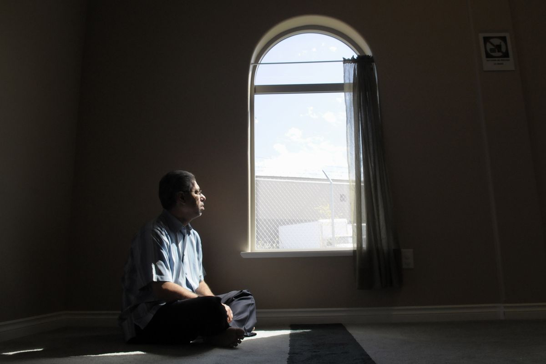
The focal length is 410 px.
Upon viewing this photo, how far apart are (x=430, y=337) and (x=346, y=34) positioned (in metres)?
2.38

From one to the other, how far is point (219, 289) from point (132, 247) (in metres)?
0.84

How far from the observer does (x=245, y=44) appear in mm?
3223

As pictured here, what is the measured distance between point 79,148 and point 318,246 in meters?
1.95

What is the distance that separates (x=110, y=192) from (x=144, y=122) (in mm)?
583

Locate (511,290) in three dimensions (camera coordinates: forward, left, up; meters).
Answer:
(2.82, -1.62, -0.74)

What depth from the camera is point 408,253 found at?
291 cm

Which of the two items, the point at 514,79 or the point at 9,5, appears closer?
the point at 9,5

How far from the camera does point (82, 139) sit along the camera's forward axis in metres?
3.13

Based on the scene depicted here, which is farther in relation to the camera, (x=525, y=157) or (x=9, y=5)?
(x=525, y=157)

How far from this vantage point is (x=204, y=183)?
305cm

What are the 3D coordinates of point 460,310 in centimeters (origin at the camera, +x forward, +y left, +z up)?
(283, -128, -88)

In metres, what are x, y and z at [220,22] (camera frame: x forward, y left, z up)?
(3.27, 0.41, 1.26)

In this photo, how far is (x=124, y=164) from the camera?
308 centimetres

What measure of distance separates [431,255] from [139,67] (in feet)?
8.51

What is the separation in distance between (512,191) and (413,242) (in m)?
0.79

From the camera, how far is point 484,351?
71.5 inches

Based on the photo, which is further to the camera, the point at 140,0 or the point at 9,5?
the point at 140,0

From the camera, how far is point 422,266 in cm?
290

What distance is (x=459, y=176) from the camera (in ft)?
9.87

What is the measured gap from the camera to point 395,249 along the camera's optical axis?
113 inches
